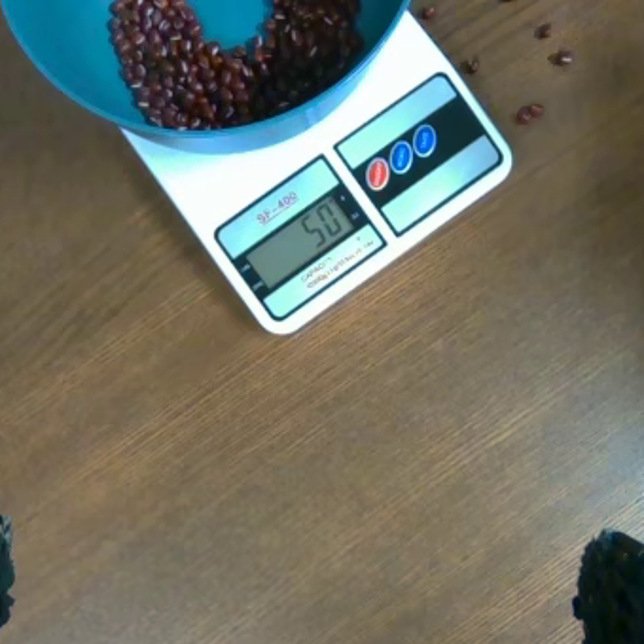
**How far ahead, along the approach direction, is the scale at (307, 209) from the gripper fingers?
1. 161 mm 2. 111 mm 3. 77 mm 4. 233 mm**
4. 233 mm

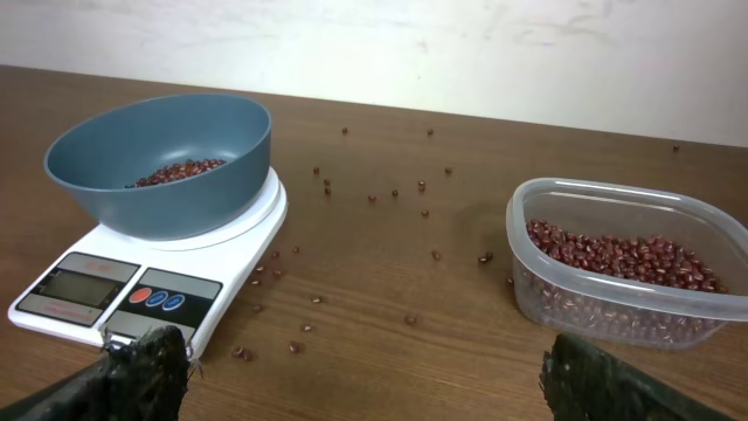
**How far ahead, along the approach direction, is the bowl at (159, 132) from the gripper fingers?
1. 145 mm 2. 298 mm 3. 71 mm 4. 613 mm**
2. 298 mm

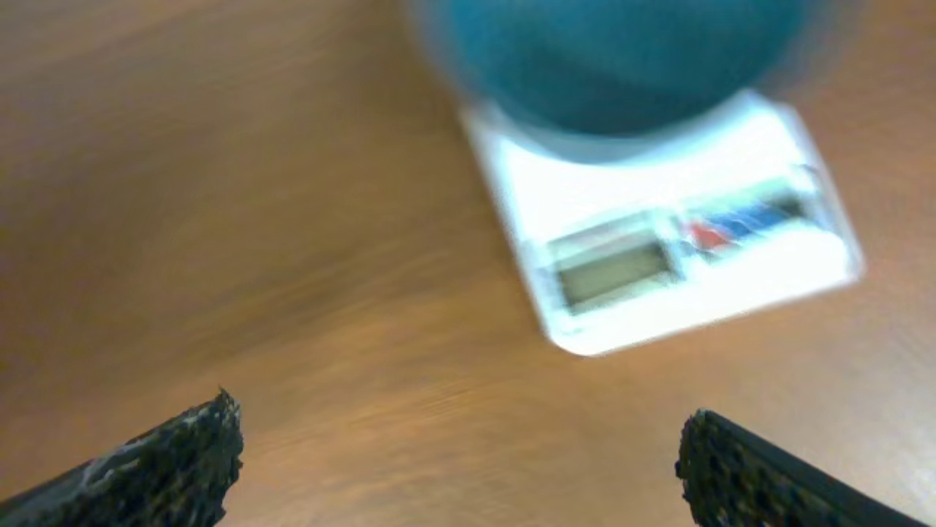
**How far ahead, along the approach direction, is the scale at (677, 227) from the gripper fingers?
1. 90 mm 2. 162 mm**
2. 162 mm

